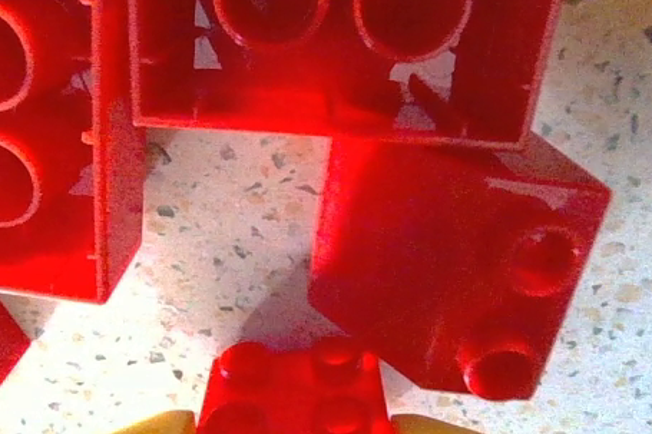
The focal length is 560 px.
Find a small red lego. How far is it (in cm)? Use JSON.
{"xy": [450, 257], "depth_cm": 6.9}
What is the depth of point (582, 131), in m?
0.089
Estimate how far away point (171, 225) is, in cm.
9.9
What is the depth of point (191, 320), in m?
0.107
